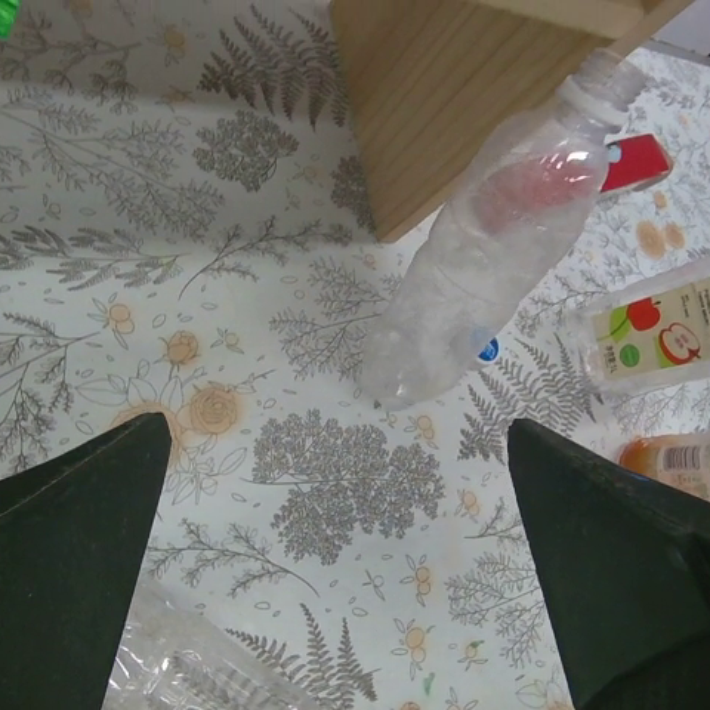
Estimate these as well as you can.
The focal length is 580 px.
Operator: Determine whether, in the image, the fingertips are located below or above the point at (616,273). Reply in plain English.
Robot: The fingertips appear below the point at (616,273) in the image.
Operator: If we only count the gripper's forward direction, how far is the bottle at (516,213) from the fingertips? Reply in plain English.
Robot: That'd be 13.4 centimetres.
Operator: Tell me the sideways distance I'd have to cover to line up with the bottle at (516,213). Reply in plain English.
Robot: Something like 7.8 centimetres right.
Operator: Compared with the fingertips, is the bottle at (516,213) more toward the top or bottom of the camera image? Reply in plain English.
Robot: The bottle at (516,213) is closer to the top edge than the fingertips.
